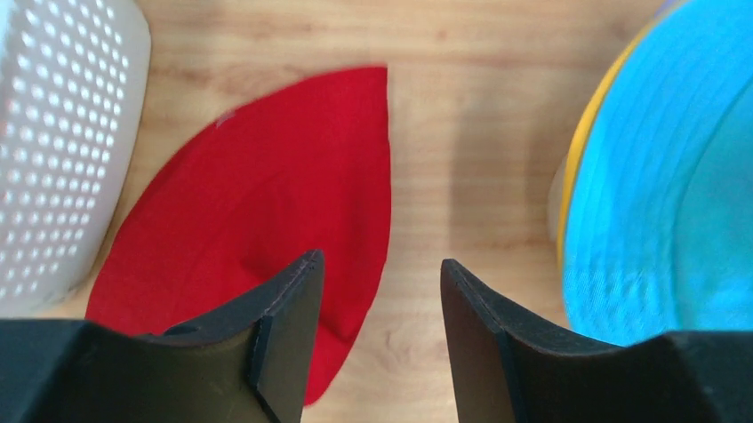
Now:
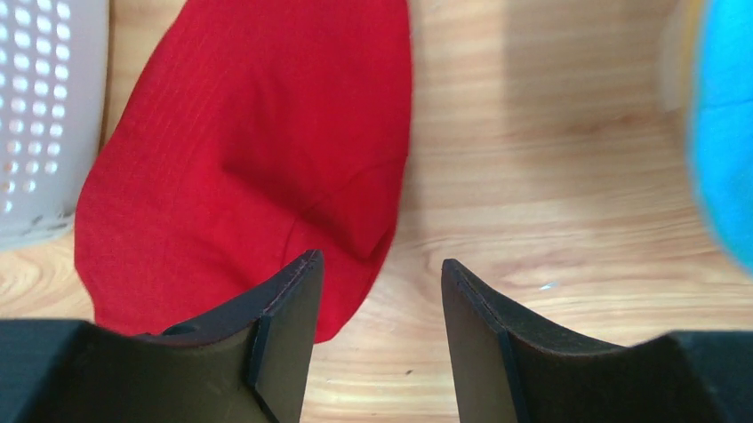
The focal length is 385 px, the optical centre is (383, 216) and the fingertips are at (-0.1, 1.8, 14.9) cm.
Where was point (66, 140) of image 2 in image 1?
[88, 227]
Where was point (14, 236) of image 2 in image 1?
[27, 310]
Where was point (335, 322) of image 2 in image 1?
[318, 388]
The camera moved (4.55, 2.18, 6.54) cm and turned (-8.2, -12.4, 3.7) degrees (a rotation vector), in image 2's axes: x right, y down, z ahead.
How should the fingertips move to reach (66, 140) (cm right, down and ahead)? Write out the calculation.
Match in image 1: (88, 227)
Lens distortion: small
With the camera's turn undone = (88, 227) rotated by (8.2, 12.4, -3.7) degrees = (202, 188)
Parallax in x = 202 − 66 = 136 px
Pixels from centre = 202 − 383 = -181 px
Depth = (focal length × move right − pixels from centre × move ahead) / parallax = (385 × 4.55 − (-181) × 6.54) / 136 = (1751.75 − (-1183.74)) / 136 = 2935.49 / 136 = 21.6 cm
Right of the camera ≈ -18.1 cm
Down from the camera ≈ -4.3 cm
From the fingertips = (right, down, depth) − fingertips = (-18.1, -4.3, 21.6) − (-0.1, 1.8, 14.9) = (-18.0, -6.1, 6.7) cm
Is that point where the fingertips would close? no
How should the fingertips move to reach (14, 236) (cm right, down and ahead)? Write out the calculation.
Match in image 1: (27, 310)
Lens distortion: small
With the camera's turn undone = (27, 310) rotated by (8.2, 12.4, -3.7) degrees = (167, 260)
Parallax in x = 167 − 14 = 153 px
Pixels from centre = 167 − 383 = -216 px
Depth = (focal length × move right − pixels from centre × move ahead) / parallax = (385 × 4.55 − (-216) × 6.54) / 153 = (1751.75 − (-1412.64)) / 153 = 3164.39 / 153 = 20.7 cm
Right of the camera ≈ -20.2 cm
Down from the camera ≈ 1.1 cm
From the fingertips = (right, down, depth) − fingertips = (-20.2, 1.1, 20.7) − (-0.1, 1.8, 14.9) = (-20.1, -0.7, 5.8) cm
Is that point where the fingertips would close? no
